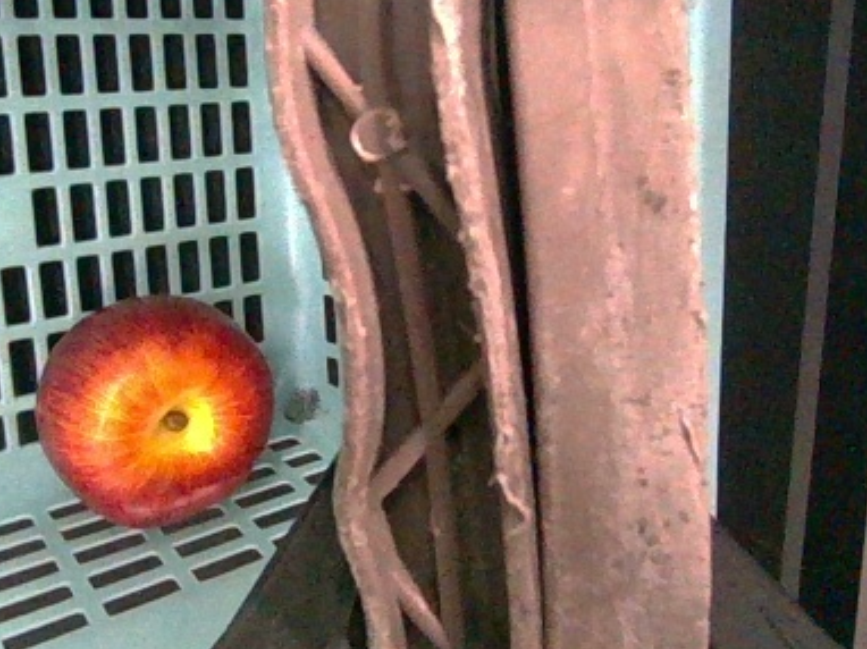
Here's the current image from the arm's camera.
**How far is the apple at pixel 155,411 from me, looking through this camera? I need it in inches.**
12.1 in

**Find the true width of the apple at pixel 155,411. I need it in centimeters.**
8.2 cm

